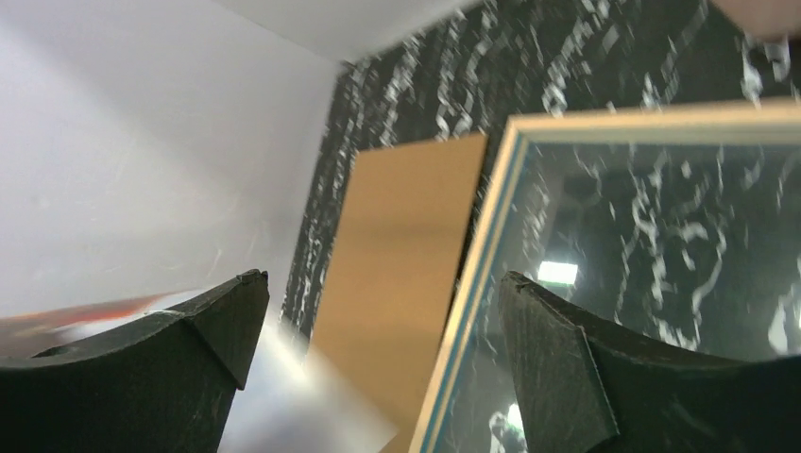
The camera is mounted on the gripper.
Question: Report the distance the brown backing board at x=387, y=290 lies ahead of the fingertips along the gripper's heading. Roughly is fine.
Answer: 8 in from the fingertips.

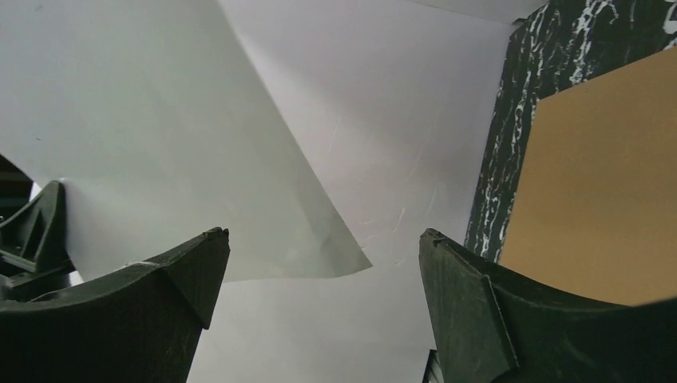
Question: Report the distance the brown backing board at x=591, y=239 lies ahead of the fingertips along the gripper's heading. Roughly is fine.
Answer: 5 in from the fingertips.

